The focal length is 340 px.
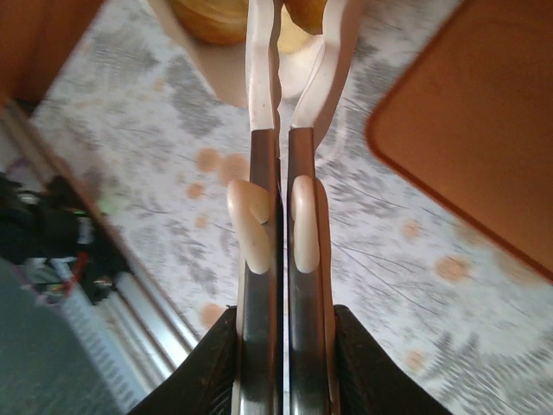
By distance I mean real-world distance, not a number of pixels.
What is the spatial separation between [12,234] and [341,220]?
0.328m

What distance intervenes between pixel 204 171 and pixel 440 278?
0.267m

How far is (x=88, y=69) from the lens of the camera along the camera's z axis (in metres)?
0.509

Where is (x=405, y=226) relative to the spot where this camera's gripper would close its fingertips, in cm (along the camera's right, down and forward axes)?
(11.0, -1.8, 19.7)

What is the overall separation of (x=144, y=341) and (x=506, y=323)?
1.164 ft

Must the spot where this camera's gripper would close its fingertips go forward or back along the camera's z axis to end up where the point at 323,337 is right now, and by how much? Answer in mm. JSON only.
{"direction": "back", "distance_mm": 24}

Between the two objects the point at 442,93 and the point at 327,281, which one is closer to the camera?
the point at 327,281

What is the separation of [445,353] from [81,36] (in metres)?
0.649

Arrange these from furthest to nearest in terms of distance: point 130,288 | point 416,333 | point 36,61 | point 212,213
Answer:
point 36,61
point 130,288
point 212,213
point 416,333

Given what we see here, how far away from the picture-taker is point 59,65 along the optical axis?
59.3 cm

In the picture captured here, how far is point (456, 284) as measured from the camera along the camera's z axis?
271 mm

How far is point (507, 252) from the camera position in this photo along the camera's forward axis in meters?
0.258

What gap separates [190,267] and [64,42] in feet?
1.597

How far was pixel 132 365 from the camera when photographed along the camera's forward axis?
38.1 cm

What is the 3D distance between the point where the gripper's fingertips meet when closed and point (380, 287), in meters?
0.219

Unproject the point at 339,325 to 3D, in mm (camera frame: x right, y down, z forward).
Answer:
(13, 25, 73)

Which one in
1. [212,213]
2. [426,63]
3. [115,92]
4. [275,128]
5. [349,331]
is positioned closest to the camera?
[349,331]

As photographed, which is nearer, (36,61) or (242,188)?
(242,188)

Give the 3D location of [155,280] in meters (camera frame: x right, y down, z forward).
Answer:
(-0.144, 0.082, 0.393)

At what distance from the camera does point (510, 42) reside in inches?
10.99

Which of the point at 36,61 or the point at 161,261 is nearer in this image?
the point at 161,261

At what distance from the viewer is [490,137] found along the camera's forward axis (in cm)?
27.4

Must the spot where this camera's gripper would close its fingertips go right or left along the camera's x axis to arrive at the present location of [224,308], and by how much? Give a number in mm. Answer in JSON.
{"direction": "left", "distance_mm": 58}

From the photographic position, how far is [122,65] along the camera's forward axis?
479 mm

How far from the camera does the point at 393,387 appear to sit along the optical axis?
0.056 m

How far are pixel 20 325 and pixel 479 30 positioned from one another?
65.2 cm

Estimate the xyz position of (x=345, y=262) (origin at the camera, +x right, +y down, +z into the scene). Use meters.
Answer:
(0.062, 0.047, 0.309)
